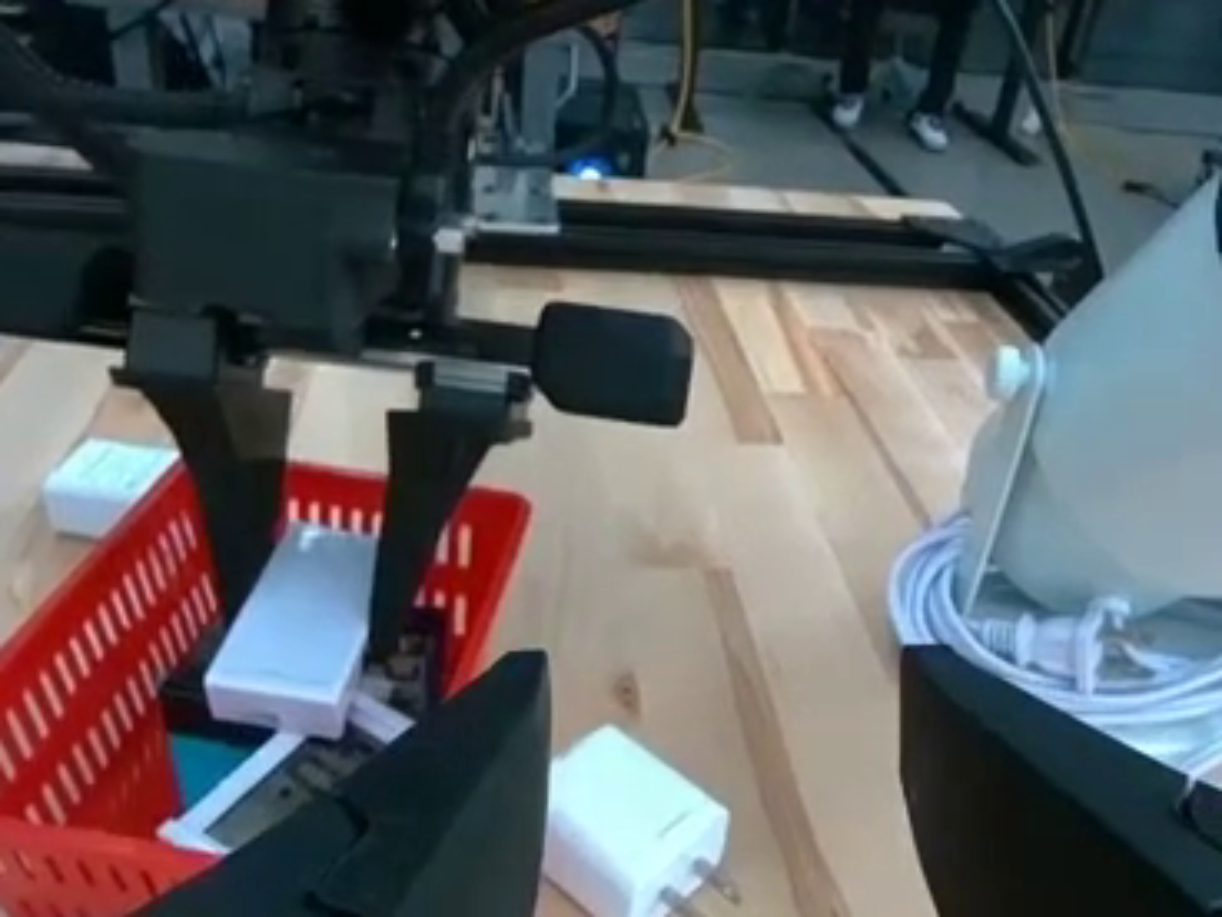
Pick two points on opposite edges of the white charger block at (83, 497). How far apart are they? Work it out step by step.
Actual size ~ 4.1 cm
Opposite edges: (53, 528), (135, 446)
Apparent size = sqrt((135 - 53)**2 + (528 - 446)**2) = 116 px
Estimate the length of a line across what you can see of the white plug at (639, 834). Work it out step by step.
Actual size ~ 4.1 cm
Opposite edges: (582, 902), (685, 781)
Apparent size = sqrt((685 - 582)**2 + (902 - 781)**2) = 159 px
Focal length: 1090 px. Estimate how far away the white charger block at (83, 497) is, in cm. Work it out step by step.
Distance from the camera = focal length * actual size / apparent size = 1090 * 4.1 / 116 = 38.5 cm
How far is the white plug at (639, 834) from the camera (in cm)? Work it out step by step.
Distance from the camera = focal length * actual size / apparent size = 1090 * 4.1 / 159 = 28.1 cm
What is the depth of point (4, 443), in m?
0.441
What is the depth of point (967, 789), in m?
0.088
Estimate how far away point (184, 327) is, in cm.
26.3
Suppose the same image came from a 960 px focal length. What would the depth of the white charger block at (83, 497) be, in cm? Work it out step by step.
Distance from the camera = focal length * actual size / apparent size = 960 * 4.1 / 116 = 33.9 cm
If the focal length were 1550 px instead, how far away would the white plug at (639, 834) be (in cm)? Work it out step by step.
Distance from the camera = focal length * actual size / apparent size = 1550 * 4.1 / 159 = 40.0 cm
